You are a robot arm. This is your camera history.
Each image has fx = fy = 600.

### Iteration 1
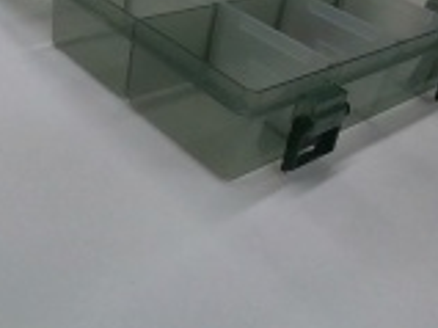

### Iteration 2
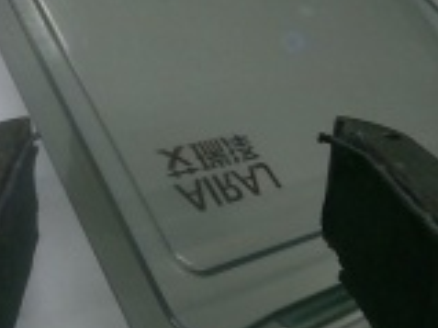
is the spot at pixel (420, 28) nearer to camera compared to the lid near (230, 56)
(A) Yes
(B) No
(B) No
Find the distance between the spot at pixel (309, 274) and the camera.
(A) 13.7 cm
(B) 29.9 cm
(A) 13.7 cm
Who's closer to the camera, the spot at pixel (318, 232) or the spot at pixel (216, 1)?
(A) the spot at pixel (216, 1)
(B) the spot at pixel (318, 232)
(B) the spot at pixel (318, 232)
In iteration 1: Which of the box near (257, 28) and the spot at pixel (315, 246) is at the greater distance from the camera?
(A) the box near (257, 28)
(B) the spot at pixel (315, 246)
(A) the box near (257, 28)
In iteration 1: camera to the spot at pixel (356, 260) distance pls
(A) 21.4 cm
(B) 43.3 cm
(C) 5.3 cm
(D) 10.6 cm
(A) 21.4 cm
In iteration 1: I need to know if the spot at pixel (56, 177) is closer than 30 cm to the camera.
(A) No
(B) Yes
(B) Yes
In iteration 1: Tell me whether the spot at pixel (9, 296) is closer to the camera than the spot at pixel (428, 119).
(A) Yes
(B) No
(A) Yes
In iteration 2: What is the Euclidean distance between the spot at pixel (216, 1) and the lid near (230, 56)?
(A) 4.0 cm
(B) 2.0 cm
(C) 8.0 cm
(B) 2.0 cm
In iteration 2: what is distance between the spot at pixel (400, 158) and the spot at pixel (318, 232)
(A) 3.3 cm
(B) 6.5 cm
(B) 6.5 cm
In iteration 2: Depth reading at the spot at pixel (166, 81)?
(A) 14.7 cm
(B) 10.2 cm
(A) 14.7 cm
